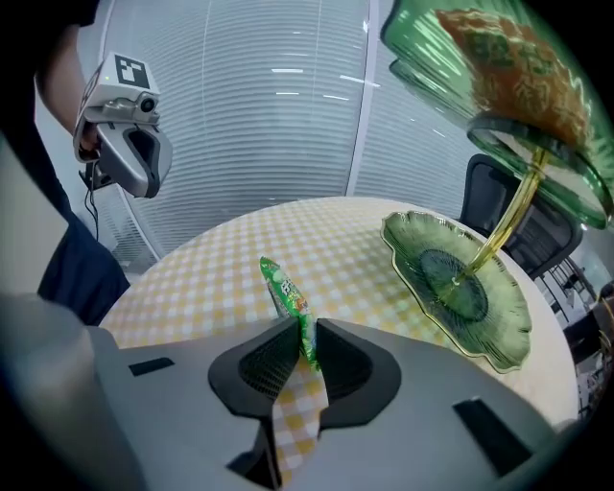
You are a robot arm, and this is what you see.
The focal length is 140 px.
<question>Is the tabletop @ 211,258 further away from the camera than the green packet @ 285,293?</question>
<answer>yes</answer>
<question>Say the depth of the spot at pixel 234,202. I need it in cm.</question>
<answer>55.7 cm</answer>
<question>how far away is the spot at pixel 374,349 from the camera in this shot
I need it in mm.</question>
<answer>60 mm</answer>
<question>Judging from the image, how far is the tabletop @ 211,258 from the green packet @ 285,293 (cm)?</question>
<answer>12.3 cm</answer>
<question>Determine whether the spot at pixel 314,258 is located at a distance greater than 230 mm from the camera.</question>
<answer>no</answer>
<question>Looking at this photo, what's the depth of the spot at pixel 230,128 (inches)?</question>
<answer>14.8 in</answer>
